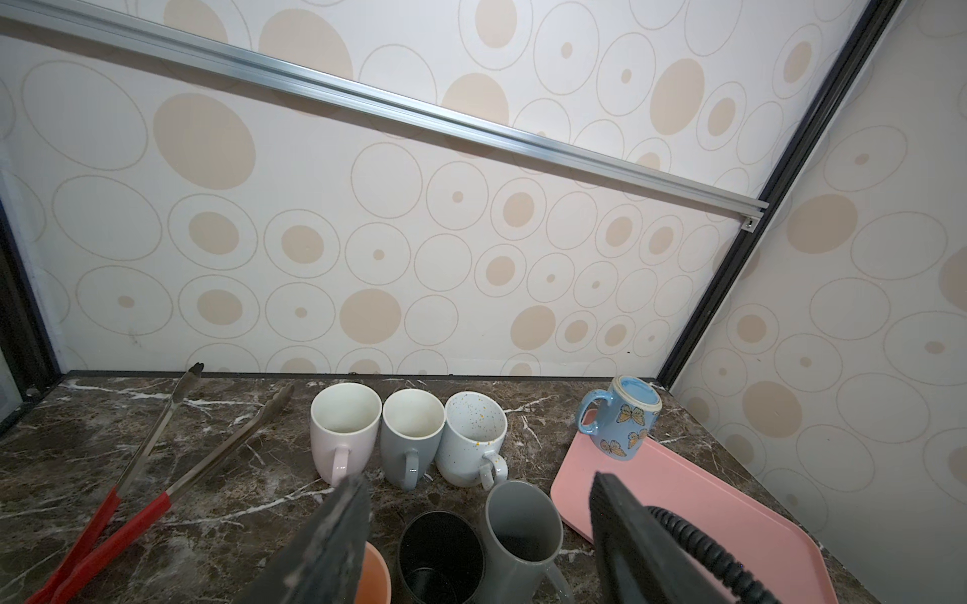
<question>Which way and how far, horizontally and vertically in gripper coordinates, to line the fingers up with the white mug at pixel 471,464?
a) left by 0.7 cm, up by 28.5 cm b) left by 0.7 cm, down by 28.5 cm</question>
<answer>b) left by 0.7 cm, down by 28.5 cm</answer>
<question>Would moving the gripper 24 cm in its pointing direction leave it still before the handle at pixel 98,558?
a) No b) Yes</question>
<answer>a) No</answer>
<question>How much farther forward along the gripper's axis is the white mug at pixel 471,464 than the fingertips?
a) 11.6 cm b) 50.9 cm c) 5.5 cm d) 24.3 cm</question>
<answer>d) 24.3 cm</answer>
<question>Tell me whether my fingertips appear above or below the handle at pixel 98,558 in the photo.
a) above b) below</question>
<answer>a) above</answer>
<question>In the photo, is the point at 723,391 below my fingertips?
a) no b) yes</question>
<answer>a) no</answer>
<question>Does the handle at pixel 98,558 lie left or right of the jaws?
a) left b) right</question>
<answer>a) left</answer>
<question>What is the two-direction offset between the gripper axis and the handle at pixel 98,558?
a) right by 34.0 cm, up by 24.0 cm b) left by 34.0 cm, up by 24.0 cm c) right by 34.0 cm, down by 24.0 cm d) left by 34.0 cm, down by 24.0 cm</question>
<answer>d) left by 34.0 cm, down by 24.0 cm</answer>
